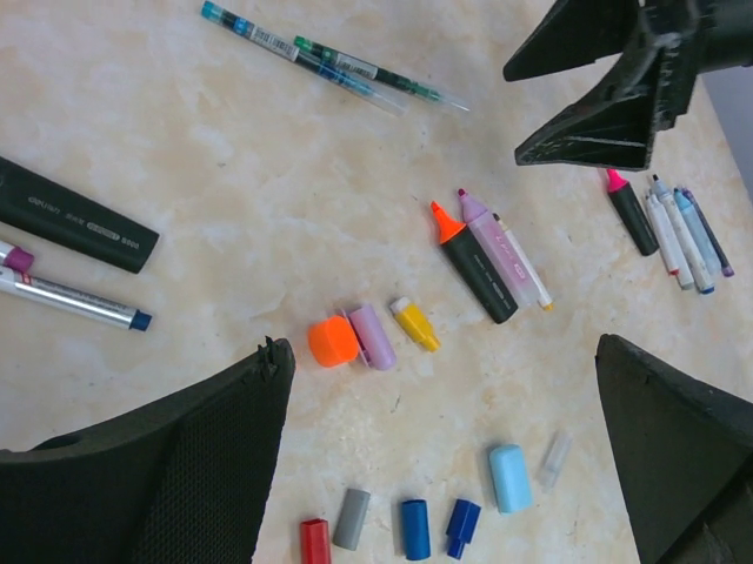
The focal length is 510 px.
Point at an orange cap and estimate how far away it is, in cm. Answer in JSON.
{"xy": [334, 346], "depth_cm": 27.6}
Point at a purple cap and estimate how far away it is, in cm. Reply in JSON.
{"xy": [372, 340], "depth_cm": 29.9}
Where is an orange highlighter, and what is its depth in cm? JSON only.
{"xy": [459, 243], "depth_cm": 36.0}
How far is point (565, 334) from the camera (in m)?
0.42
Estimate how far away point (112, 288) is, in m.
0.25
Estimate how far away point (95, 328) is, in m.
0.24
